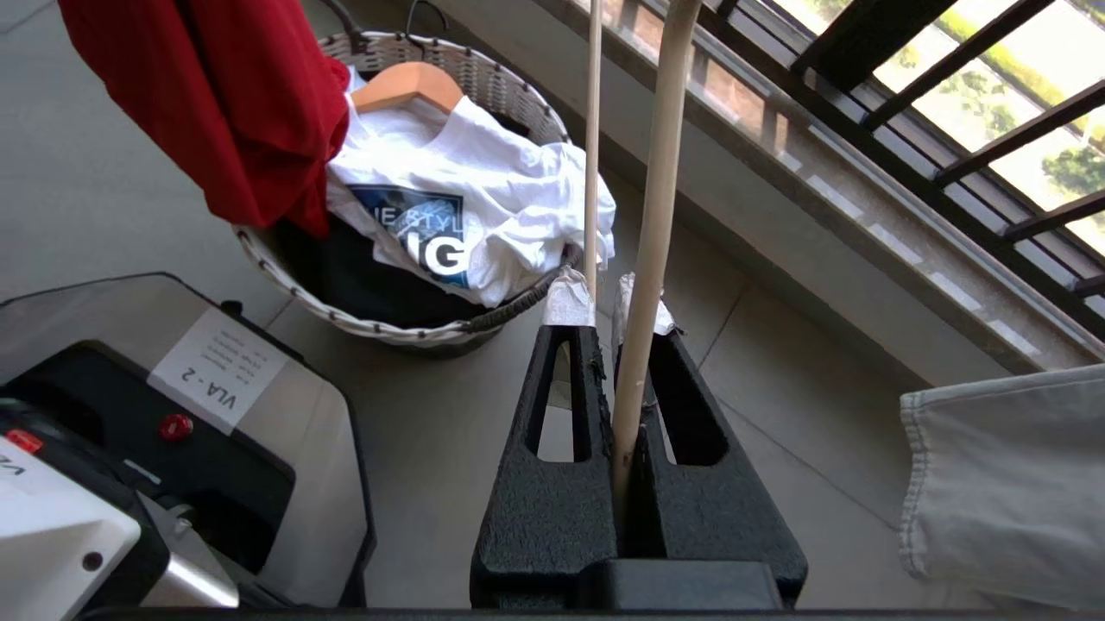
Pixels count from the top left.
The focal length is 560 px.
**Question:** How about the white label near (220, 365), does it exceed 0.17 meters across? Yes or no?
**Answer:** no

